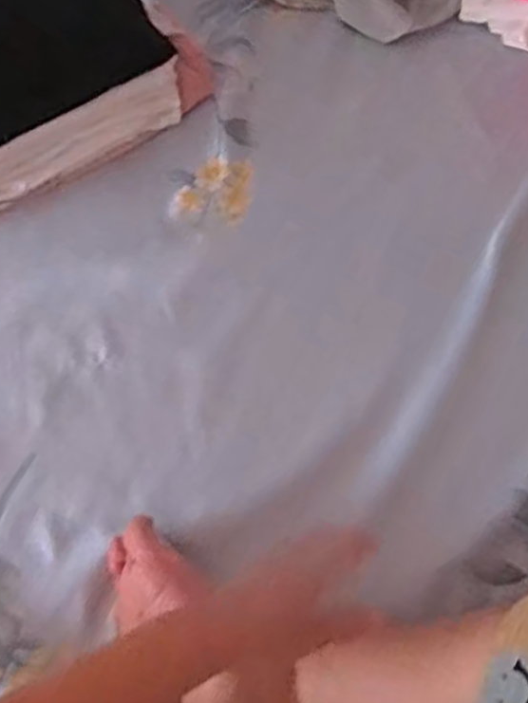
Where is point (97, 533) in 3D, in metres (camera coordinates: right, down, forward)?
(-0.143, 0.158, 0.659)

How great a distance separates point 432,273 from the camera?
0.686 metres

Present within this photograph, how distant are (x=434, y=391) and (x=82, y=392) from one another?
332 mm

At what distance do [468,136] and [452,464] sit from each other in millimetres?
346

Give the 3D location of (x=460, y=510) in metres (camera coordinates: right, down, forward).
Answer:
(0.174, 0.140, 0.622)

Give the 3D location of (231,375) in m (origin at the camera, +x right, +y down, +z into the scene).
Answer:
(-0.029, 0.022, 0.692)

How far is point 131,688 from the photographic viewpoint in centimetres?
41.0

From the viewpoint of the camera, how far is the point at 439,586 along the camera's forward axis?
0.612m

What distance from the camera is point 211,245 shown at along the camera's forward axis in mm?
735

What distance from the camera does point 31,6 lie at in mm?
743

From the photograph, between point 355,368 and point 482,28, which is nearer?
point 355,368

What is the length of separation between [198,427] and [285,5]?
50.6 cm

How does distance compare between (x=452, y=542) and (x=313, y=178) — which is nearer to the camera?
(x=452, y=542)

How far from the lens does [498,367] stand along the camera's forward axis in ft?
2.136

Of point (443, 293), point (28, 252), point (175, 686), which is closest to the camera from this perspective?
point (175, 686)

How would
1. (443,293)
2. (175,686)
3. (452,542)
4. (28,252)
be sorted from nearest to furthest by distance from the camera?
(175,686) → (452,542) → (443,293) → (28,252)

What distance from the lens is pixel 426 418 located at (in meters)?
0.649

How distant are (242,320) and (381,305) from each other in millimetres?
137

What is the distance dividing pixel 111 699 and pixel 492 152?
0.593 metres

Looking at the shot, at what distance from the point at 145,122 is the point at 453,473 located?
461 mm

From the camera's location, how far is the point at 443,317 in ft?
2.207

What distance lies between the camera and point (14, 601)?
64.3 cm

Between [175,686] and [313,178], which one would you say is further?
[313,178]
